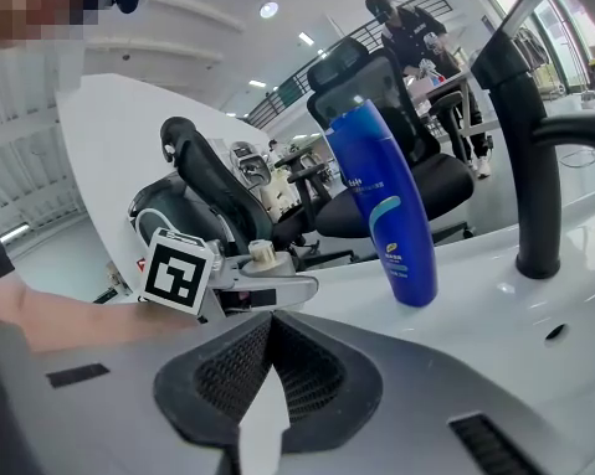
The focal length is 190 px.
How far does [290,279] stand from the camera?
205 mm

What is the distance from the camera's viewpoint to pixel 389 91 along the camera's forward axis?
26.70 inches

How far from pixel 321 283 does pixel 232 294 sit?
5.14 inches

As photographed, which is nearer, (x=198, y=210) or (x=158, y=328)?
(x=158, y=328)

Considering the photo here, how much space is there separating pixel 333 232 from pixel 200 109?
3.66 metres

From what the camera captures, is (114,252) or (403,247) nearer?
(403,247)

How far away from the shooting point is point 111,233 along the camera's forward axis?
98.5 cm

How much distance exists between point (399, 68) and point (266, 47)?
6.24m

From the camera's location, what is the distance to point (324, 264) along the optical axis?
3.859ft

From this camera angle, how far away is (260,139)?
4.03 m

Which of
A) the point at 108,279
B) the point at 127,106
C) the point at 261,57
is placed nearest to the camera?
the point at 108,279

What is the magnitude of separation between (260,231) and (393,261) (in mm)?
676

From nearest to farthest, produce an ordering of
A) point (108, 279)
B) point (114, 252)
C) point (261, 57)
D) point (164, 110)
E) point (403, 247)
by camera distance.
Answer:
1. point (403, 247)
2. point (114, 252)
3. point (108, 279)
4. point (164, 110)
5. point (261, 57)

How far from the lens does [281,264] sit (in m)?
0.24

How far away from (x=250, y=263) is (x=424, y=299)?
0.650ft

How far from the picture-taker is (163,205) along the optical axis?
37.87 inches

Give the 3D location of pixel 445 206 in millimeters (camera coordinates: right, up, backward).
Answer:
(371, 69, -412)

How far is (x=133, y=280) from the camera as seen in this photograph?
106.7 centimetres

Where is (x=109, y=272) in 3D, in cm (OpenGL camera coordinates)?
(-162.7, -35.2, -118.3)

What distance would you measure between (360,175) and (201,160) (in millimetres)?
734

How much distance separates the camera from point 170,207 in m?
0.98

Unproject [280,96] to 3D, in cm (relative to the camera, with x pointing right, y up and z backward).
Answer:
(-45.3, 449.7, -501.9)

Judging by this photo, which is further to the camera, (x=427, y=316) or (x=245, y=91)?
(x=245, y=91)
